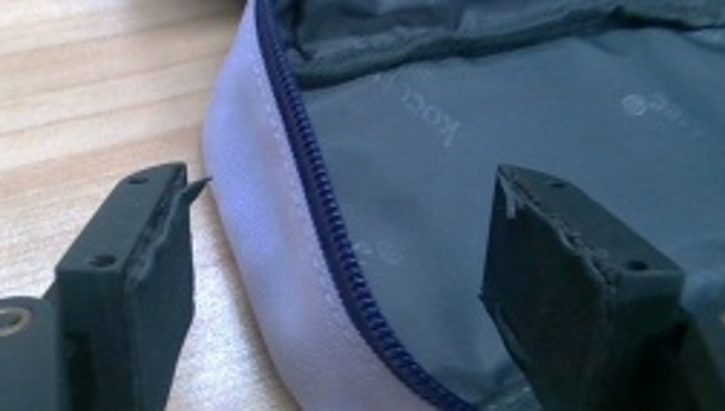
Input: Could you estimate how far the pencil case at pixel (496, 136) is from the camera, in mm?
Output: 170 mm or so.
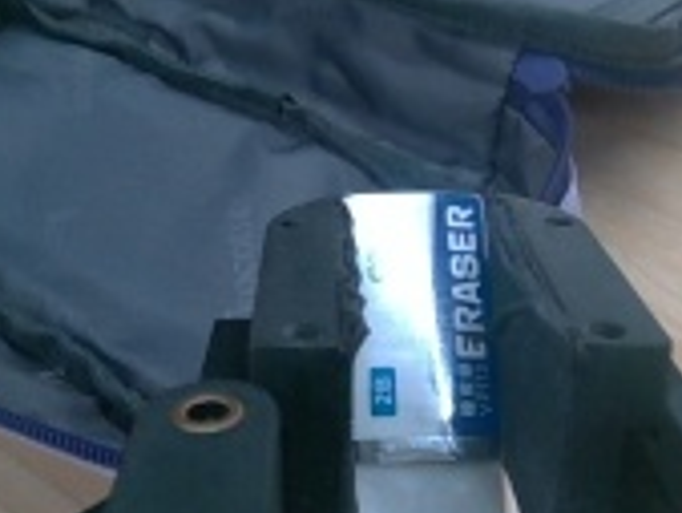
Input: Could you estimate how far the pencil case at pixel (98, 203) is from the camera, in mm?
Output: 235 mm or so.
